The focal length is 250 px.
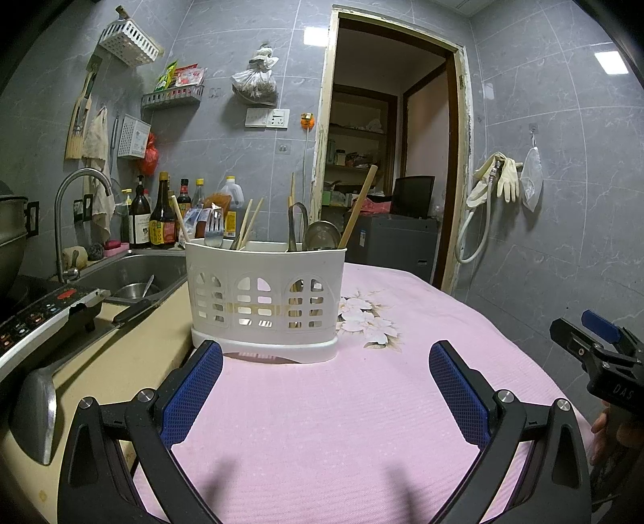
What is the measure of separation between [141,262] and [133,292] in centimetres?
10.4

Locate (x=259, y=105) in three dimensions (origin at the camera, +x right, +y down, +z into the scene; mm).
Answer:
(-253, -655, 792)

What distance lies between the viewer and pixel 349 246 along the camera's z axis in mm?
1677

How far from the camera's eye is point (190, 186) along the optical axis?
85.2 centimetres

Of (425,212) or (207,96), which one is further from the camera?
(425,212)

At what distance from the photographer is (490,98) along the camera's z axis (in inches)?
32.08

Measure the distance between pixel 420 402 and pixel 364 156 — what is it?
7.595 ft

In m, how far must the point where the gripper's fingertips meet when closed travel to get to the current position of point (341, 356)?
0.17

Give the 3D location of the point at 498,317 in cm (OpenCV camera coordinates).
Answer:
(79.2, 20.6, 90.0)

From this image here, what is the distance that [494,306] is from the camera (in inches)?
36.73

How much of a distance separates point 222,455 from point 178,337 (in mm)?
186

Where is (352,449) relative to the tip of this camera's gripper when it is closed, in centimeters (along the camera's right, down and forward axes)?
(2.3, 10.3, 2.5)

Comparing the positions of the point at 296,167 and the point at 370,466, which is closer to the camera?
the point at 370,466

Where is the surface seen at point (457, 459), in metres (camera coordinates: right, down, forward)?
(0.109, 0.153, 0.136)

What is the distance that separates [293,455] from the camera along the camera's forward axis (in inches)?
5.75

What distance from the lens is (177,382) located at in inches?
2.87

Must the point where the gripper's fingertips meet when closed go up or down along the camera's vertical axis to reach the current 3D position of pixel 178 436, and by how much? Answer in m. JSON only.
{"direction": "down", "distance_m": 0.022}

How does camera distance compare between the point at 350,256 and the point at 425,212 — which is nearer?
the point at 425,212

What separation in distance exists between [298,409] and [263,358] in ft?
0.29

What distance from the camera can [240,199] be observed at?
831 mm

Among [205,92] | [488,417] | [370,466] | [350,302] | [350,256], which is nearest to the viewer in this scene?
[488,417]

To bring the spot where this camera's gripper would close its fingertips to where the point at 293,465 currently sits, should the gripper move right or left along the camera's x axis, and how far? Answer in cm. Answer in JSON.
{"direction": "left", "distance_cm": 2.1}

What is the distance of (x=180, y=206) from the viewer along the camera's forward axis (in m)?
0.80

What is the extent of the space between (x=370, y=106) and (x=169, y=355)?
2564 millimetres

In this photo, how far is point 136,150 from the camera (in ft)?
2.04

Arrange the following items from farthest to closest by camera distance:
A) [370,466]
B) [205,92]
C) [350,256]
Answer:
[350,256] → [205,92] → [370,466]

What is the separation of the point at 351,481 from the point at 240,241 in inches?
11.04
